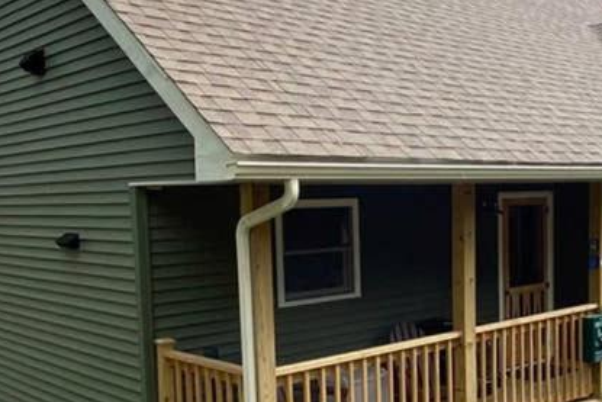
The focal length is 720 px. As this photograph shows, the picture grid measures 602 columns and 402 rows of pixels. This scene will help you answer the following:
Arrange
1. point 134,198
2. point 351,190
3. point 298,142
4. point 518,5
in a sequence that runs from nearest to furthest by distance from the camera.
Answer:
point 298,142 < point 134,198 < point 351,190 < point 518,5

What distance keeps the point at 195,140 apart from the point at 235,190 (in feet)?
4.39

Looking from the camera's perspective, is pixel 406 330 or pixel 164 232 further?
pixel 406 330

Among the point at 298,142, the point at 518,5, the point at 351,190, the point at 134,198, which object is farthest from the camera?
the point at 518,5

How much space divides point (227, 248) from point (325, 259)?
1330mm

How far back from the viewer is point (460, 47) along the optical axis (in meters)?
7.70

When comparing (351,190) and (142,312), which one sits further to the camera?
(351,190)

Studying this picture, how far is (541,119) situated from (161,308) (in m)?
3.89

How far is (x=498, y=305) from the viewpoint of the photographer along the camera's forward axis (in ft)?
25.9

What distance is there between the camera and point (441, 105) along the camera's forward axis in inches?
239

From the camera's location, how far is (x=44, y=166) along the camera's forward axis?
6692mm

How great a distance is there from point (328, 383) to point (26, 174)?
3.40 m

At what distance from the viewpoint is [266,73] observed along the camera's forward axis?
5221 mm

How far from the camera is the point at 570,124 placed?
22.7ft

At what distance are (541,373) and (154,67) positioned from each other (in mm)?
4265

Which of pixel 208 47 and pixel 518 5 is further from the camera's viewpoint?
pixel 518 5

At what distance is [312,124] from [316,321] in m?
2.49

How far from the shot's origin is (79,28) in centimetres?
605

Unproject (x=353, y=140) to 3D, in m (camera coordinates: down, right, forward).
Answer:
(-0.41, 0.37, 4.83)

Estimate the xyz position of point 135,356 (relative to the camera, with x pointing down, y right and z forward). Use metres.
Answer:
(1.17, -1.21, 5.59)

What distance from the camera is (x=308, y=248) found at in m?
6.67

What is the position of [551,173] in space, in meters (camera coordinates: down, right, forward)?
(-0.23, 2.08, 5.72)

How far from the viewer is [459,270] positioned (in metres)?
5.43
